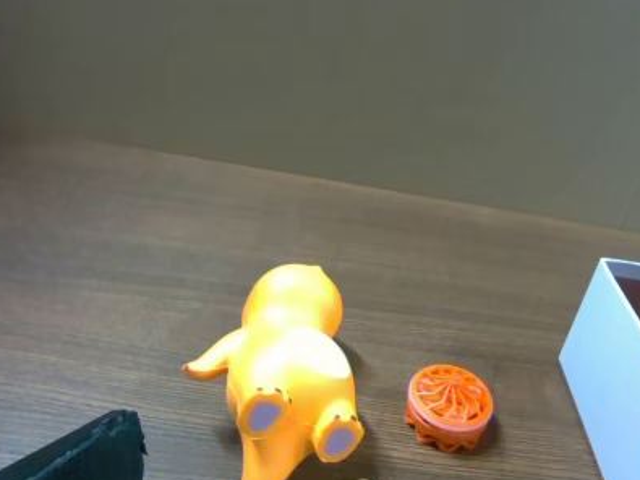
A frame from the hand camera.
left or right: which way does the disc go to reach the toy? left
Considering the gripper fingers open to 0.86 inches, is the disc too wide to fit between them? Return a boolean. True
